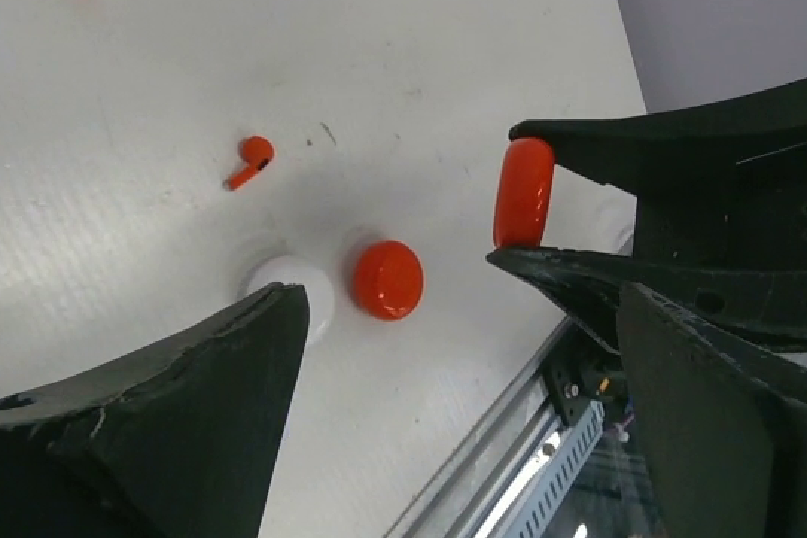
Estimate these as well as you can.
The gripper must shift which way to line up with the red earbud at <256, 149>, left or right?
left
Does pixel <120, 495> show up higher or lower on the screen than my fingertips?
lower
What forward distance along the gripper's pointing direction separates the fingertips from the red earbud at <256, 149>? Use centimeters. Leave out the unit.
13.9
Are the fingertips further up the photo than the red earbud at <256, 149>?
no
